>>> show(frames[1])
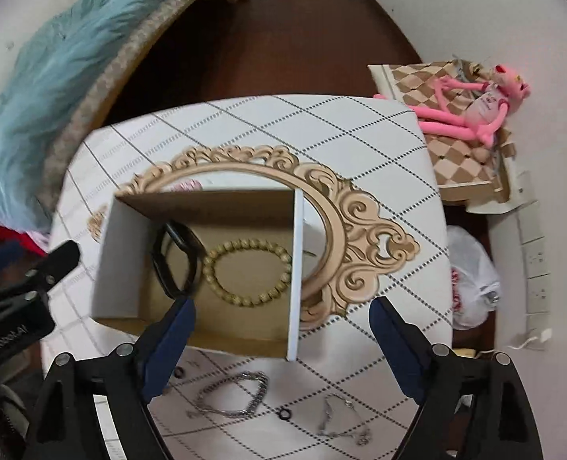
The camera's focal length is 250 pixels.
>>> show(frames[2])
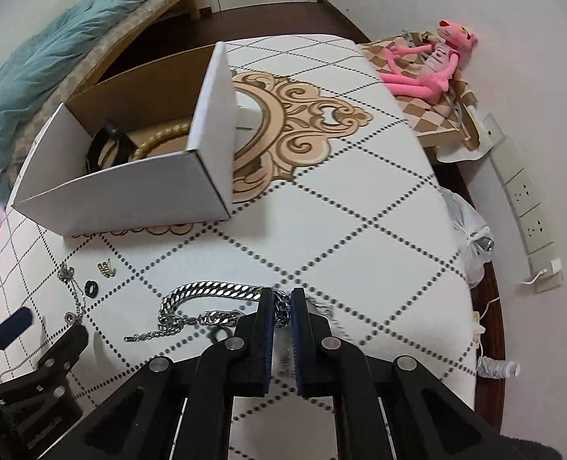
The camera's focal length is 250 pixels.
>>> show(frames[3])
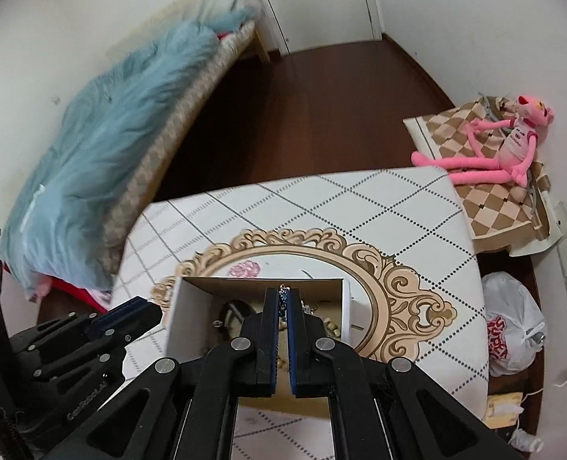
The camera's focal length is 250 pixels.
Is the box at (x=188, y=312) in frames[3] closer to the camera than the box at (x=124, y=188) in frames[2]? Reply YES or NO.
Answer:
NO
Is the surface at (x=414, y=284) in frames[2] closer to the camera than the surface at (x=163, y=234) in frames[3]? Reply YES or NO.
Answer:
YES
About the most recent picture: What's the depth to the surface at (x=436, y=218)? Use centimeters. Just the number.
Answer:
26.5
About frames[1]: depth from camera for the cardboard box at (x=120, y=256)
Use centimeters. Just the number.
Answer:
20.3
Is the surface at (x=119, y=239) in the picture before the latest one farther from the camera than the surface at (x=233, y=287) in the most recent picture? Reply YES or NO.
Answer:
NO
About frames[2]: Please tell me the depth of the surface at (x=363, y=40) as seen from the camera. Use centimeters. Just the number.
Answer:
99.5
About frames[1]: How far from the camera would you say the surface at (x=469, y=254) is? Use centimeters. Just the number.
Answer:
49.5
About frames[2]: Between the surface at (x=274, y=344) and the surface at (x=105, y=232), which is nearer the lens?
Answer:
surface at (x=274, y=344)
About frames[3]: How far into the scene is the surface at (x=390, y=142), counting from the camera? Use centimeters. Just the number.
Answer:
94.1
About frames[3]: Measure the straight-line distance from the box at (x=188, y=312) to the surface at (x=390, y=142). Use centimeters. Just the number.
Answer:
100.9
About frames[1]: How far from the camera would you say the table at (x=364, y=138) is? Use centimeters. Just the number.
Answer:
26.5
